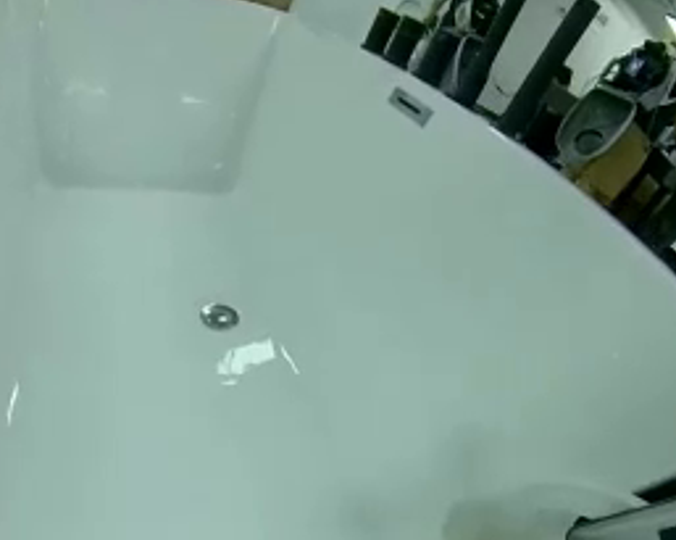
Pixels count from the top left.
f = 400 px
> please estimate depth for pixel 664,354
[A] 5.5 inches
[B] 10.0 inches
[B]
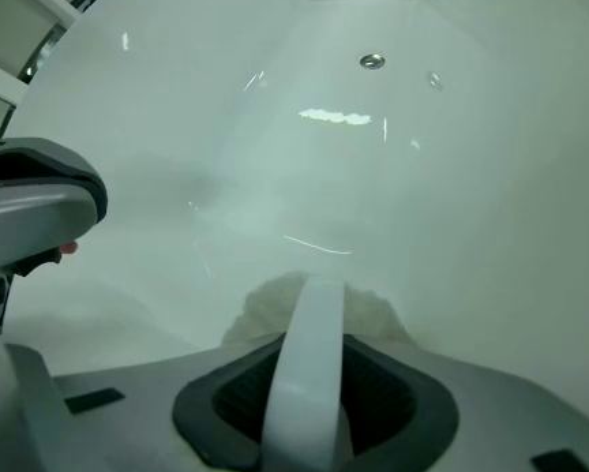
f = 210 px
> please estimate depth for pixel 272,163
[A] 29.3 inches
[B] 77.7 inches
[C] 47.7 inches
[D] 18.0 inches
[D]
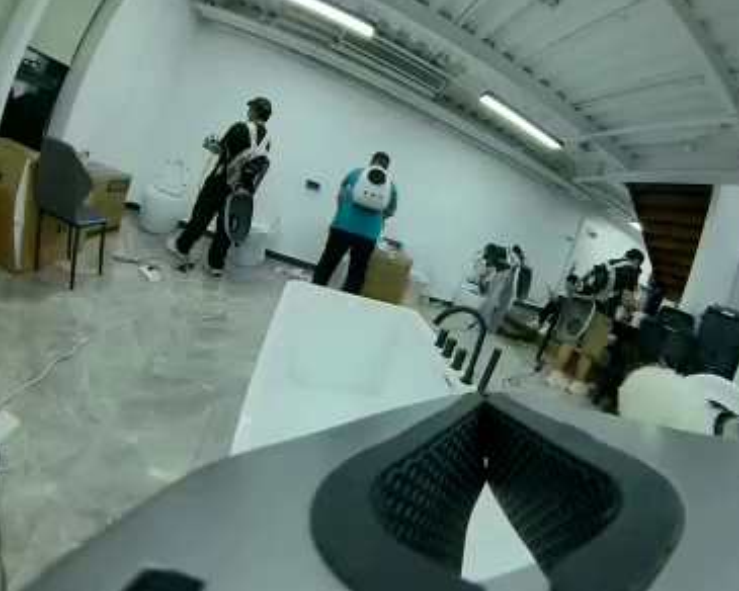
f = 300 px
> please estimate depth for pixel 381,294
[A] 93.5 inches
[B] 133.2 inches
[B]
